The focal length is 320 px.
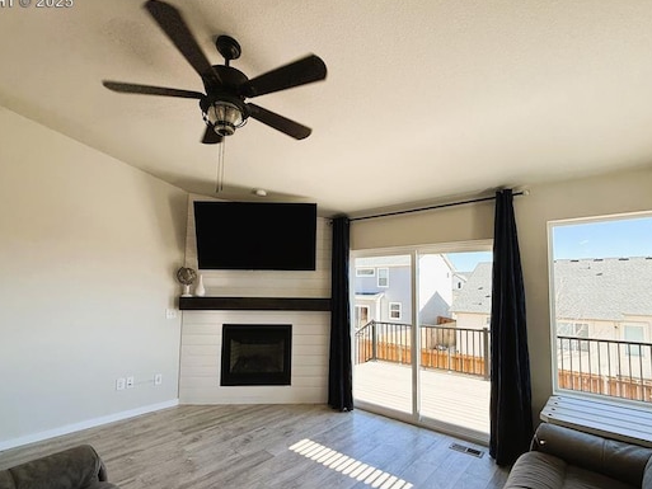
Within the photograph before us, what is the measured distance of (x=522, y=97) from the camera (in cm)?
195

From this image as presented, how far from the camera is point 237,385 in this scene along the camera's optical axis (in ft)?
13.2

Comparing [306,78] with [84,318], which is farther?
[84,318]

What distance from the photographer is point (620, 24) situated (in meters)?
1.45

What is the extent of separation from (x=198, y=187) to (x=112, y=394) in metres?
2.55

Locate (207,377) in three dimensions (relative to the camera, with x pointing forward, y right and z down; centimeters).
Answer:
(399, -151, 172)

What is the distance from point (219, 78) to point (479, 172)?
2.29 meters

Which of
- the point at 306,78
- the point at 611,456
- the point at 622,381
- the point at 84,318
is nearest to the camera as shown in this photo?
the point at 306,78

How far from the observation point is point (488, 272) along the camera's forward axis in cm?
338

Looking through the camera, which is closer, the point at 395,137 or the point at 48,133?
the point at 395,137

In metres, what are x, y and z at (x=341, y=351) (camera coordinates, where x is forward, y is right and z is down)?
(4.02, 0.20, 1.38)

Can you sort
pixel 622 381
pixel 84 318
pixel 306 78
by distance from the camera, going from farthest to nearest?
pixel 84 318 → pixel 622 381 → pixel 306 78

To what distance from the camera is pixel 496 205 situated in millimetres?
3139

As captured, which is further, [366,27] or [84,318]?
[84,318]

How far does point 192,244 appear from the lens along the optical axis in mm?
4200

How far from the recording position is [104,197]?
3.49 metres

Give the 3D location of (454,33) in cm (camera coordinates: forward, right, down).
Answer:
(160, 61, -99)

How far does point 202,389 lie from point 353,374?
1.96 m

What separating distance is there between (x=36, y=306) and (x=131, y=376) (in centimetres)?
118

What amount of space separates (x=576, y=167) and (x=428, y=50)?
6.08 ft

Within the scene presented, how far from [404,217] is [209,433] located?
3202 mm

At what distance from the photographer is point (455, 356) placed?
3968mm

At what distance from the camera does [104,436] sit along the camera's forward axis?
3.01 metres
